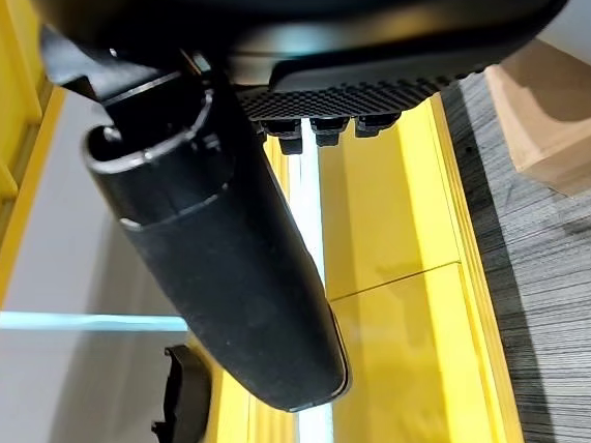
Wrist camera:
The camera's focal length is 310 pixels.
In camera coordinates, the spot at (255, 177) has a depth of 7.1 centimetres.
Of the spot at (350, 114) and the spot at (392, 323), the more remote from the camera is the spot at (392, 323).
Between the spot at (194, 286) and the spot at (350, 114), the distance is 6.2 centimetres.
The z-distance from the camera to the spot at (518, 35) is 5.6 centimetres.
